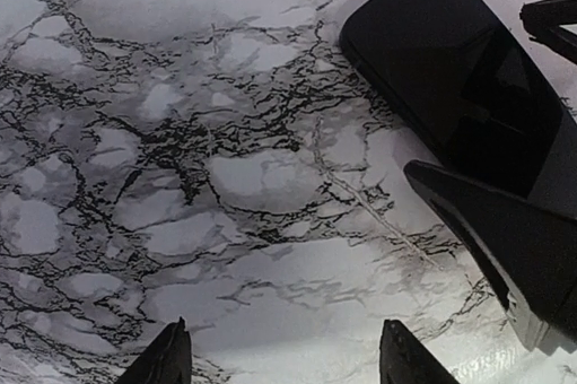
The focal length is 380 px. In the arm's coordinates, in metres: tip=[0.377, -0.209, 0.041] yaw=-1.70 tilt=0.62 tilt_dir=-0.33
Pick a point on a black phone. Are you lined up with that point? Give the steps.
Black phone: at (426, 41)
Going straight down, the gripper lands at: (271, 310)
Error right in the image ≈ 0.062 m
Error up in the image ≈ 0.102 m
Image right, in the arm's axes = (cos(yaw), sin(yaw)) = (cos(-1.70), sin(-1.70)) = (-0.129, -0.992)
Image up, in the arm's axes = (-sin(yaw), cos(yaw)) = (0.992, -0.129)
Move = error right × image right + error up × image up = 0.062 × (-0.129, -0.992) + 0.102 × (0.992, -0.129) = (0.093, -0.075) m
Goal = tip + move = (0.377, -0.209) + (0.093, -0.075) = (0.470, -0.284) m
Distance to move = √(0.093² + (-0.075)²) = 0.119 m
Lined up (within 0.02 m)? 0.119 ≥ 0.02, so no
